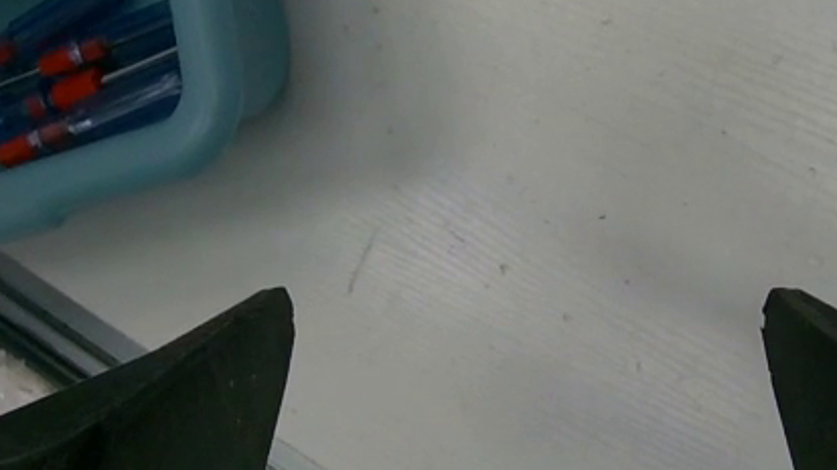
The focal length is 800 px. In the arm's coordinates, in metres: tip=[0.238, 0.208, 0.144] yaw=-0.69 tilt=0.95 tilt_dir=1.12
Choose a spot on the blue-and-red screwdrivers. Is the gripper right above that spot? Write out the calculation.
Blue-and-red screwdrivers: pixel (59, 80)
Spot straight below the gripper: (661, 276)
Gap right in the picture ~ -0.272 m
Gap up in the picture ~ 0.089 m
Picture right, in the arm's axes = (cos(yaw), sin(yaw)) = (cos(-0.69), sin(-0.69)) = (0.771, -0.637)
Picture up, in the arm's axes = (-sin(yaw), cos(yaw)) = (0.637, 0.771)
Move = gap right * picture right + gap up * picture up = -0.272 * (0.771, -0.637) + 0.089 * (0.637, 0.771) = (-0.153, 0.242) m
New position = tip + move = (0.238, 0.208) + (-0.153, 0.242) = (0.085, 0.450) m
Length of the move = sqrt((-0.153)**2 + 0.242**2) = 0.286 m
Lined up (within 0.02 m)? 0.286 >= 0.02, so no
